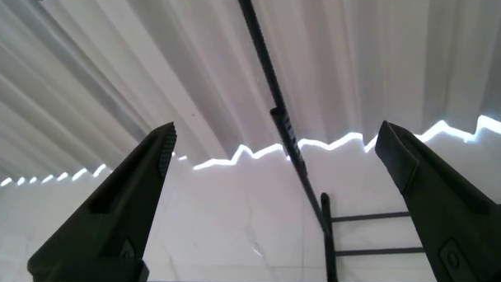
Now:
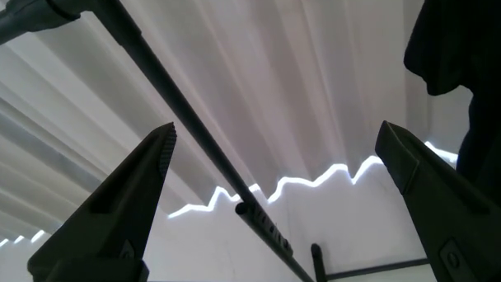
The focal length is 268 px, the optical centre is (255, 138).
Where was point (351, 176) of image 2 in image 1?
[364, 144]
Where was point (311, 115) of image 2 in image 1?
[335, 79]
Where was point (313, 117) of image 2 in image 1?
[336, 82]
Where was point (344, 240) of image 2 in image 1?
[353, 195]
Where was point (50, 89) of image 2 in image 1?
[116, 34]
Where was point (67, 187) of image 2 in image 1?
[111, 130]
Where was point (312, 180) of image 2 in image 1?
[329, 143]
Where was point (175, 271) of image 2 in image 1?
[198, 211]
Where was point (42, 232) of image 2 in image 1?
[84, 171]
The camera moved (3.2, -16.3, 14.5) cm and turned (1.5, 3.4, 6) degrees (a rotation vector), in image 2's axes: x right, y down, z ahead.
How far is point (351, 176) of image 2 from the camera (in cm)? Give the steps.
Same point in image 1: (364, 144)
Lens distortion: small
Corrected for the turn = (364, 144) rotated by (-1.5, -3.4, -6) degrees = (346, 140)
Disparity in y = 140 - 176 = -36 px
Pixels from centre = 140 - 138 = 2 px
Depth = (focal length · move down - pixels from centre · move ahead) / disparity = (268 · (-16.3) - 2 · 14.5) / (-36) = (-4368.4 - 29) / (-36) = -4397.4 / (-36) = 122.1 cm
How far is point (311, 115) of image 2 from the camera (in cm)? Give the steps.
Same point in image 1: (335, 79)
Lens distortion: small
Corrected for the turn = (335, 79) rotated by (-1.5, -3.4, -6) degrees = (312, 80)
Disparity in y = 80 - 115 = -35 px
Pixels from centre = 80 - 138 = -58 px
Depth = (focal length · move down - pixels from centre · move ahead) / disparity = (268 · (-16.3) - (-58) · 14.5) / (-35) = (-4368.4 - (-841)) / (-35) = -3527.4 / (-35) = 100.8 cm
